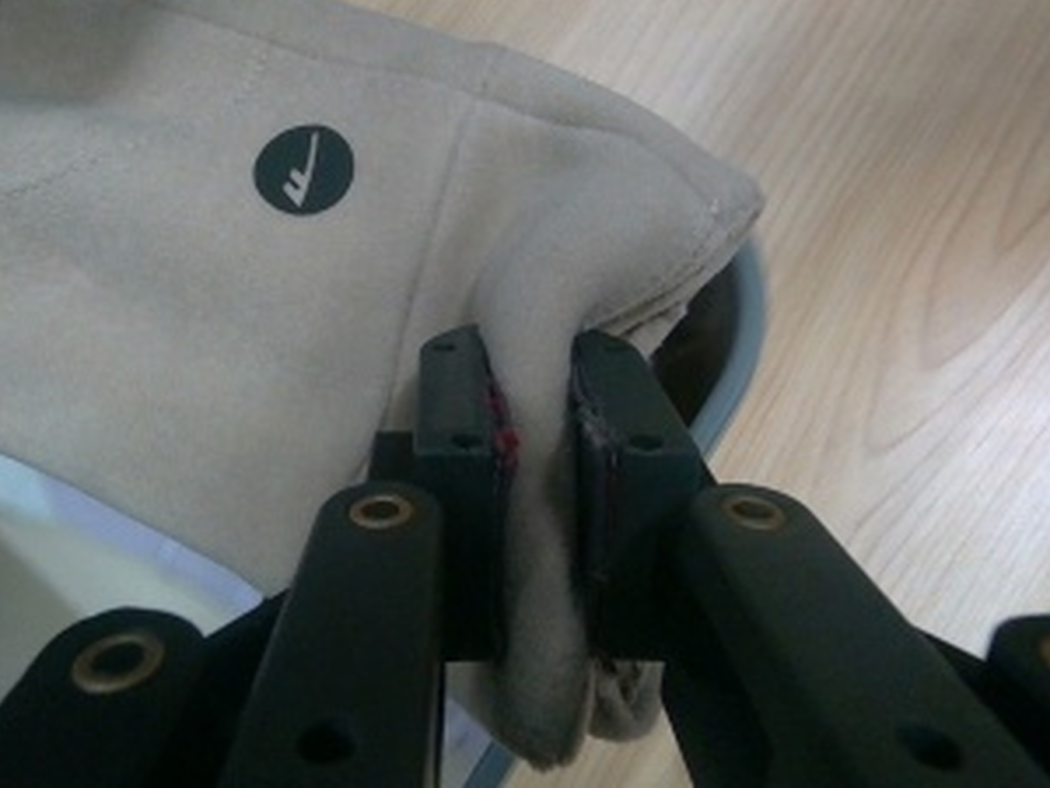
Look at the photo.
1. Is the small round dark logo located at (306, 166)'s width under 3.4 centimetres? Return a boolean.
true
